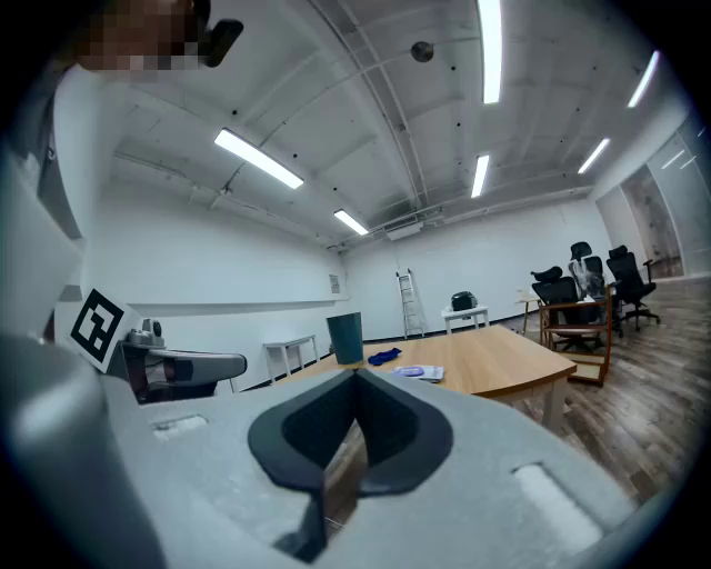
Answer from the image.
Prompt: how far away is the pack from the camera in this shot
Report lengths in feet.
Response: 1.7 feet.

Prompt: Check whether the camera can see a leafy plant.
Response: No.

Prompt: What is the depth value of the spot at pixel (344, 259), in feet?
Response: 17.7 feet.

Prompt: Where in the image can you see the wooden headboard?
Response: I can't spot any wooden headboard.

